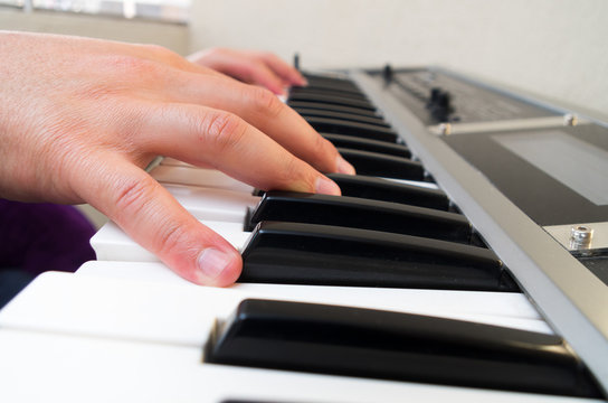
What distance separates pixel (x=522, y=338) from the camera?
Estimated at 149 mm.
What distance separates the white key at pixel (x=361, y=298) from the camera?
Estimated at 166 mm.
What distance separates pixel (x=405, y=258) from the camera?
Estimated at 179 mm.
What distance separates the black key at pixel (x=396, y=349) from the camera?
Estimated at 143 mm.
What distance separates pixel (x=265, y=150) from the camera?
Estimated at 211 mm.
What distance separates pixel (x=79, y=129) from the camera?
Estimated at 207 mm.
